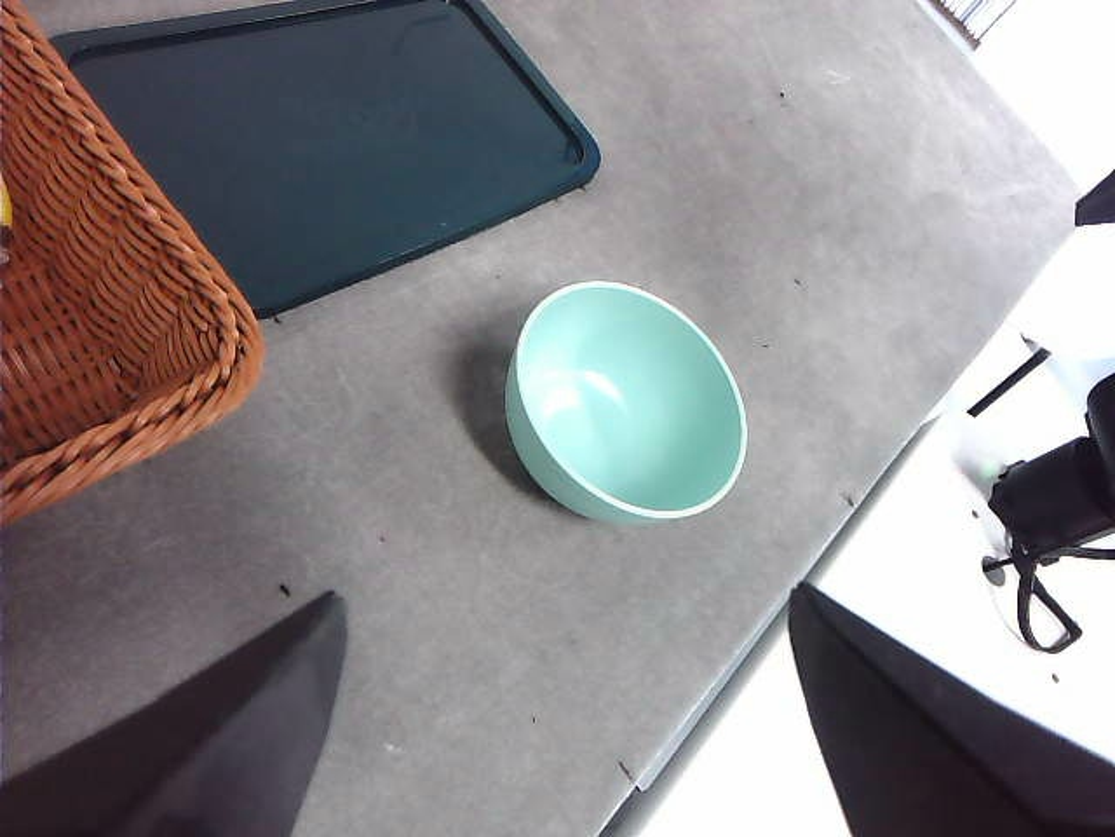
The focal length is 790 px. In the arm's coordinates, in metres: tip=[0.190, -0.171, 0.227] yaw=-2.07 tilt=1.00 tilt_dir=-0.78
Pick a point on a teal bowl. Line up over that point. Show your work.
Teal bowl: at (626, 403)
Spot straight below the gripper: (348, 801)
Gap right in the image ≈ 0.114 m
Gap up in the image ≈ 0.193 m
Image right, in the arm's axes = (cos(yaw), sin(yaw)) = (cos(-2.07), sin(-2.07)) = (-0.479, -0.878)
Image up, in the arm's axes = (-sin(yaw), cos(yaw)) = (0.878, -0.479)
Move = gap right × image right + gap up × image up = 0.114 × (-0.479, -0.878) + 0.193 × (0.878, -0.479) = (0.115, -0.193) m
New position = tip + move = (0.190, -0.171) + (0.115, -0.193) = (0.305, -0.364) m
Distance to move = √(0.115² + (-0.193)²) = 0.225 m
Already lined up (within 0.02 m)? 0.225 ≥ 0.02, so no
